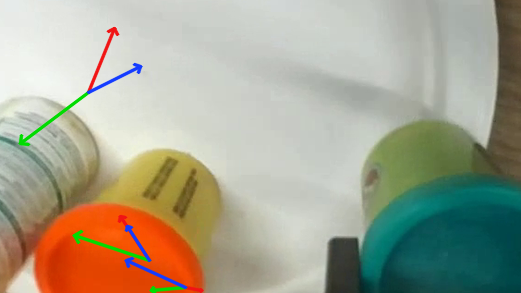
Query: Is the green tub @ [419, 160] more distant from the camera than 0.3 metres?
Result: no
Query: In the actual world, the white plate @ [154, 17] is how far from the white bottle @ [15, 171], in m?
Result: 0.064 metres
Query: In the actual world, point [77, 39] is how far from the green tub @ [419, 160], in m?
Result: 0.124 metres
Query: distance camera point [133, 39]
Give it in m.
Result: 0.228 metres
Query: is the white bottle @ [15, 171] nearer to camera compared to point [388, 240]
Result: no
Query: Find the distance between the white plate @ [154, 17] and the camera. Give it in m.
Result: 0.223 metres
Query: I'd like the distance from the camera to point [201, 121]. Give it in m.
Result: 0.237 metres
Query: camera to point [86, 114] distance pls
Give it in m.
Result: 0.245 metres
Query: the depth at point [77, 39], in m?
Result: 0.232 metres
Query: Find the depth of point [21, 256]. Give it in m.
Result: 0.203 metres
